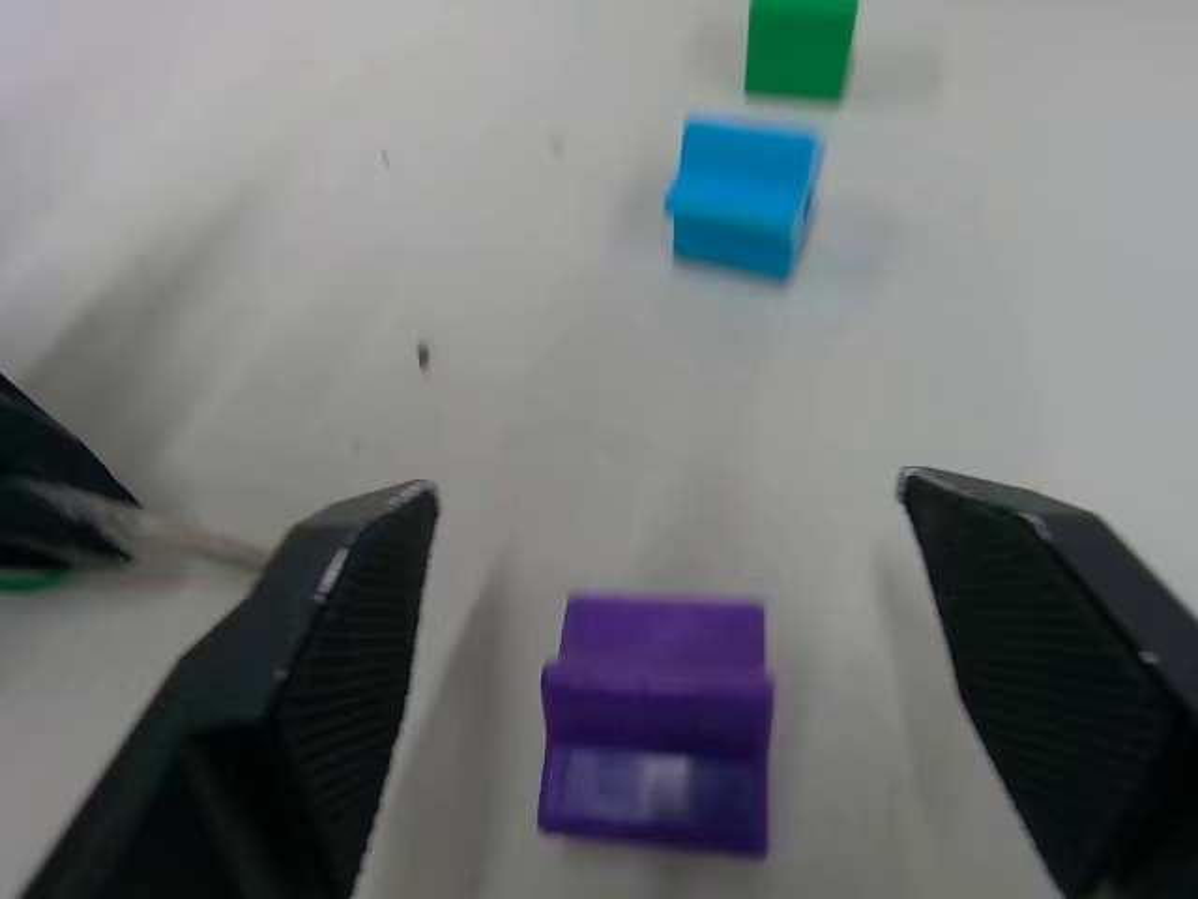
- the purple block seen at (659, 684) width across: 28 millimetres
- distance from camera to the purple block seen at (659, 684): 90 millimetres
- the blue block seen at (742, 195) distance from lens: 163 millimetres
